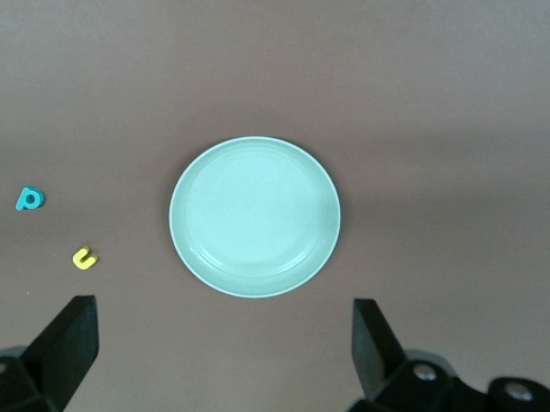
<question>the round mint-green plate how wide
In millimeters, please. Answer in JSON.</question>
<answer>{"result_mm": 197}</answer>
